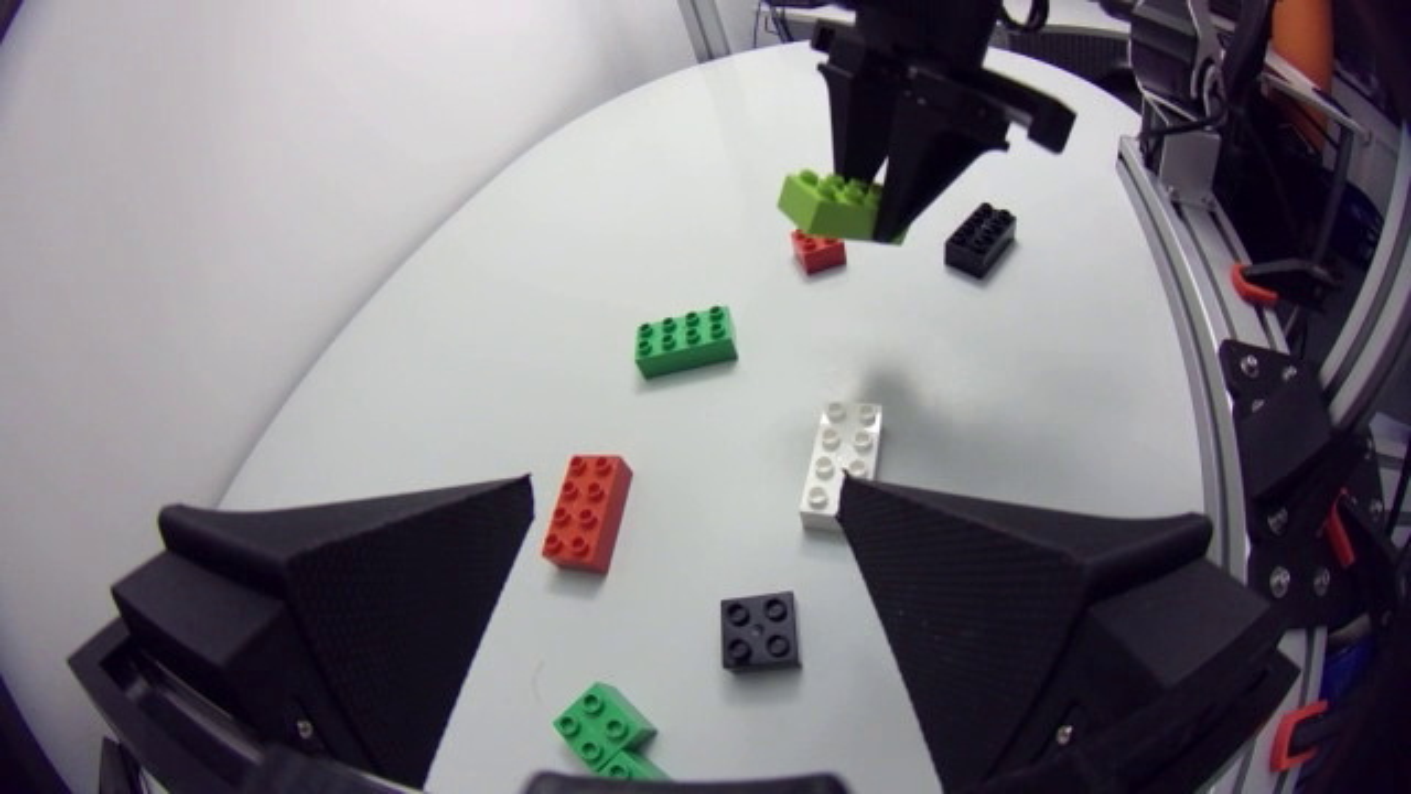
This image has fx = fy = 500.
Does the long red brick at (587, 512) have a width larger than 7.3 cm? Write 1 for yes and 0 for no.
0
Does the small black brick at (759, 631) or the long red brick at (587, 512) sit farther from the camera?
the long red brick
